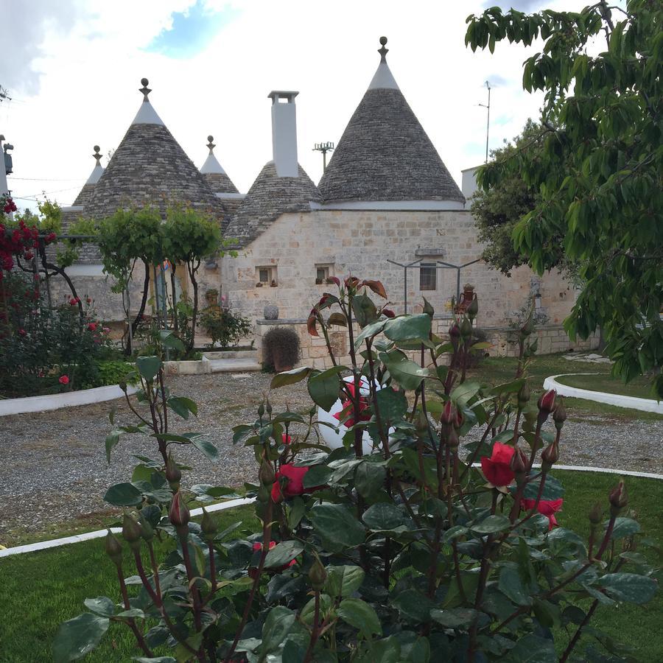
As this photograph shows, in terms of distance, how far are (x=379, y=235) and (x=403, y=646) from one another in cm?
1678

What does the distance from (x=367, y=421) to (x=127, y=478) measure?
17.3ft

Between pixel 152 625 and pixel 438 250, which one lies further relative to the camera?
pixel 438 250

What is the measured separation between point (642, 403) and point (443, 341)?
840 centimetres

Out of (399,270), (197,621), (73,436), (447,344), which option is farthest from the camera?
(399,270)

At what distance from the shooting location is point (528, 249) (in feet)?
12.9

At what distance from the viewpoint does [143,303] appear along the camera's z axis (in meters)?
13.3

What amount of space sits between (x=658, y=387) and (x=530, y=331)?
2465 millimetres

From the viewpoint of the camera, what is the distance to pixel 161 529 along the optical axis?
1.52 meters

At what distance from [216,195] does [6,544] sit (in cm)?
1702

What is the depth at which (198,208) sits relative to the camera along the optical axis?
61.6ft

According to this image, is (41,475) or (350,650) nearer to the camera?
(350,650)

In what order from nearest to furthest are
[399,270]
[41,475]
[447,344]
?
[447,344] < [41,475] < [399,270]

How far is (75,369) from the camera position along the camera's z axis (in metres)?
9.80

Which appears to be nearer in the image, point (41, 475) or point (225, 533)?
point (225, 533)

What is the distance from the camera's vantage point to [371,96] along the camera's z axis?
20906 mm

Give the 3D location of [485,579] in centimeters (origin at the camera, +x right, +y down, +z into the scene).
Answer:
(29, 47, 121)

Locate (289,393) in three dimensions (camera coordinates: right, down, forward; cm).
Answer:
(-68, 101, 1036)

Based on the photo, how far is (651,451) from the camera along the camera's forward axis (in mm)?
6953

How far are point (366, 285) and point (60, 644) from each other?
1035mm

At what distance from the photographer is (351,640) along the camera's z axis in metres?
1.32

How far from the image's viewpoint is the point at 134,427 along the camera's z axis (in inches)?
71.2

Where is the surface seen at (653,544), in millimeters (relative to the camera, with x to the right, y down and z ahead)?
(753, 499, 1489)
